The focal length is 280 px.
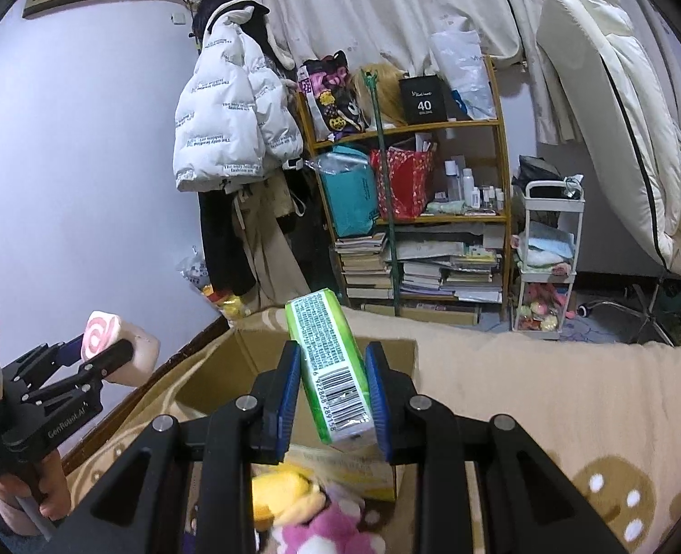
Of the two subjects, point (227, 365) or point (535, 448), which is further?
point (227, 365)

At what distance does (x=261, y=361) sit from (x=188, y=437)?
34.0 cm

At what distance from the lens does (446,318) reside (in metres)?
1.093

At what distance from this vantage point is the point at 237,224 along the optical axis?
103.3 centimetres

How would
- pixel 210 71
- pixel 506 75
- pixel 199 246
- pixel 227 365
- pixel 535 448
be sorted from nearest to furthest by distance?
pixel 535 448 → pixel 227 365 → pixel 210 71 → pixel 506 75 → pixel 199 246

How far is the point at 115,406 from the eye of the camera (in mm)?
839

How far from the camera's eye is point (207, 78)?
2.197ft

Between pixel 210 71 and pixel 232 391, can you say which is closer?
pixel 232 391

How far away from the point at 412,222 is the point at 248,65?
83.0 centimetres

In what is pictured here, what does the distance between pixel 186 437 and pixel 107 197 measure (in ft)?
4.067

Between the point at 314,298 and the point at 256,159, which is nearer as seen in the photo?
the point at 314,298

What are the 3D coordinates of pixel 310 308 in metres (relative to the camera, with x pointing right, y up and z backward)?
(-0.014, -0.015, -0.137)

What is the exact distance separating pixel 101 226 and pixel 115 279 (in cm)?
22.7

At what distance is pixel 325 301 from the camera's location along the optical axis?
138 millimetres

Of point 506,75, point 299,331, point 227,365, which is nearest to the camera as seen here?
point 299,331

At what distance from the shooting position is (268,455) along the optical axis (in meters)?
0.063

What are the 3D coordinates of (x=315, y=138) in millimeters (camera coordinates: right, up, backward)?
(-89, 516, -958)

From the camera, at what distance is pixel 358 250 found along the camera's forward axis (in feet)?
3.571

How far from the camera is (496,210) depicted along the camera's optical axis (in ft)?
2.821

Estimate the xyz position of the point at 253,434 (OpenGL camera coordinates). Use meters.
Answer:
(-0.024, -0.044, -0.068)

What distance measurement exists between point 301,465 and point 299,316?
17.8 centimetres

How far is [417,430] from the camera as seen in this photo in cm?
7.1

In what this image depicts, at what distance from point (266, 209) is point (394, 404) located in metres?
1.088
